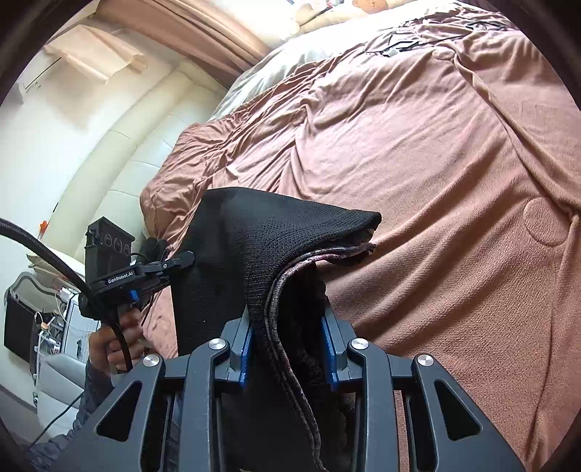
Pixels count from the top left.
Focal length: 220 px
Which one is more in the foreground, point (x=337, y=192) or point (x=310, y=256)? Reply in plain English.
Point (x=310, y=256) is nearer the lens.

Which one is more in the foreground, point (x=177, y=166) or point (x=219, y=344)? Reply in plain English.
Point (x=219, y=344) is nearer the lens.

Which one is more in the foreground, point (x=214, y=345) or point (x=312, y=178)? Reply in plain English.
Point (x=214, y=345) is nearer the lens.

